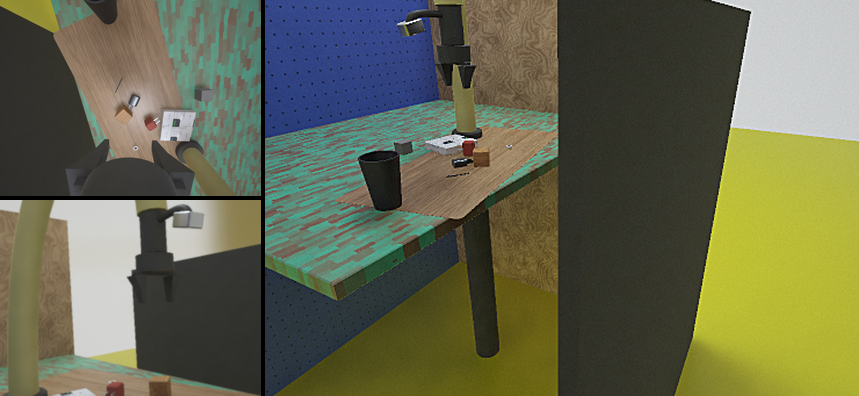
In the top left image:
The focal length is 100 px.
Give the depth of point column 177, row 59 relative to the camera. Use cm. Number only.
27.5
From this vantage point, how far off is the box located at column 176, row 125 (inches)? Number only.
12.0
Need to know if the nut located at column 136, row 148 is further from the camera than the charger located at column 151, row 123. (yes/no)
yes
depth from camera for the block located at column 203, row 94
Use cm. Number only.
26.9
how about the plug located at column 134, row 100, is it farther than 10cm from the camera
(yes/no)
yes
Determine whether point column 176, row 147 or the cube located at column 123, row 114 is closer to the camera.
cube located at column 123, row 114
